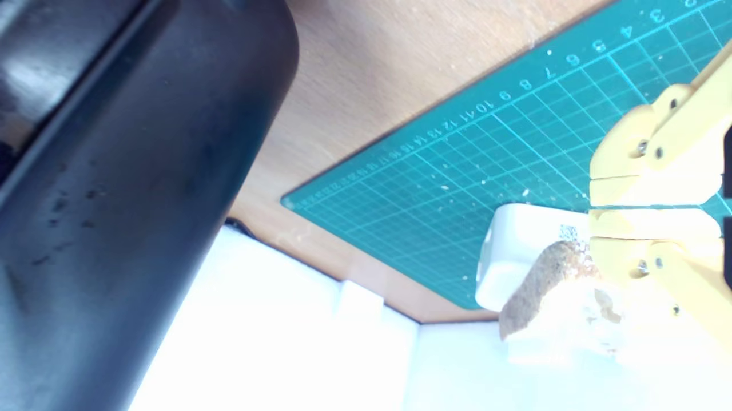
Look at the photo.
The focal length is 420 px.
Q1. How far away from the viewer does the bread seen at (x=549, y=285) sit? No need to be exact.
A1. Approx. 27 centimeters.

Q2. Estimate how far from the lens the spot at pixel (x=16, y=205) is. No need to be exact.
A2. Approx. 11 centimeters.

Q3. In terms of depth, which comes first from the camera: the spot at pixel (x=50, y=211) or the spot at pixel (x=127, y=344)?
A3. The spot at pixel (x=50, y=211).

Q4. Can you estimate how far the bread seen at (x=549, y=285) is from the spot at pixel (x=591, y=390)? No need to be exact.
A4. Approx. 27 centimeters.

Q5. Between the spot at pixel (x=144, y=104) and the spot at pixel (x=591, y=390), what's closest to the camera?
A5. The spot at pixel (x=144, y=104).

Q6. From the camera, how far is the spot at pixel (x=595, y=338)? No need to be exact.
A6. Approx. 33 centimeters.

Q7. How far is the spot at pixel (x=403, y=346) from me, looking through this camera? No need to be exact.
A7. Approx. 68 centimeters.

